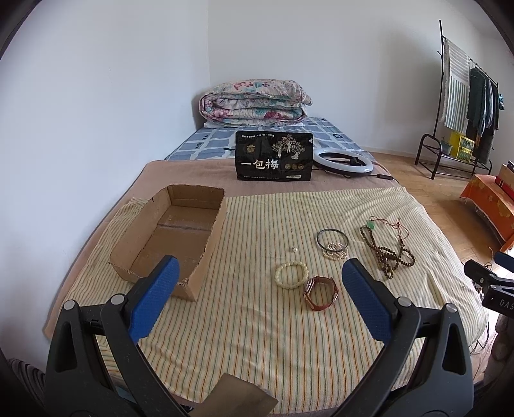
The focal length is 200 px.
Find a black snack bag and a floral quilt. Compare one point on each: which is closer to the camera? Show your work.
Black snack bag: at (265, 155), depth ≈ 58.9 cm
Floral quilt: at (252, 102), depth ≈ 118.6 cm
Compare the depths: 58.9 < 118.6
Answer: black snack bag
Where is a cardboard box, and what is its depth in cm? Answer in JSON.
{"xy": [181, 223], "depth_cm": 43.4}
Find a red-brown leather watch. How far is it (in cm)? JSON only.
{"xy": [318, 280], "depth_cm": 30.5}
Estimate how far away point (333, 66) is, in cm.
137.0
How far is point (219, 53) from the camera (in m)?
1.334
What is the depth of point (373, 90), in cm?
145.2
